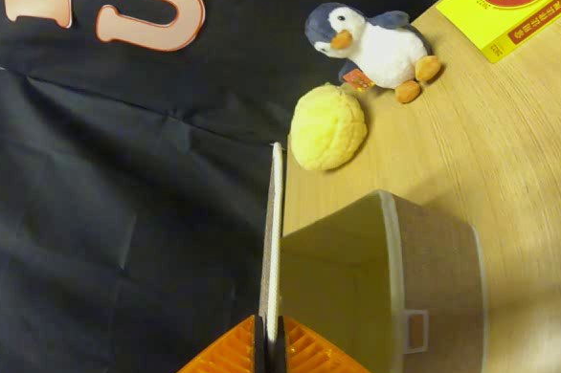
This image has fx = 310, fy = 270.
<question>Set the gripper width for the yellow bun-shaped toy: how wide is it (cm)? Format: JSON</question>
<answer>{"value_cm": 14.0}</answer>
<question>I want to know how far the yellow bun-shaped toy at (327, 127) is from the wooden table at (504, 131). Answer in cm. Format: JSON</question>
<answer>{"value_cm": 29.0}</answer>
<question>Can you tell how far the wooden table is from the camera (cm)? Format: JSON</question>
<answer>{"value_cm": 30.1}</answer>
<question>Which one is farther, camera-wise: the yellow bun-shaped toy or the plush penguin? Format: JSON</question>
<answer>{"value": "yellow bun-shaped toy"}</answer>
<question>What distance separates the box from the camera (cm)? Format: JSON</question>
<answer>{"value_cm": 22.5}</answer>
